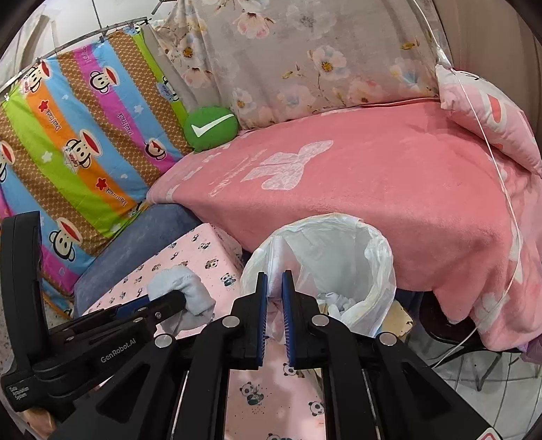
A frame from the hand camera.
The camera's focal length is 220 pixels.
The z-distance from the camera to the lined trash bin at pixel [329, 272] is 48 cm.
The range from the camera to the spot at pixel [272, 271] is 12 cm.
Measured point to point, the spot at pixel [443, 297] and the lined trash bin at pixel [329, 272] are 27 cm apart.
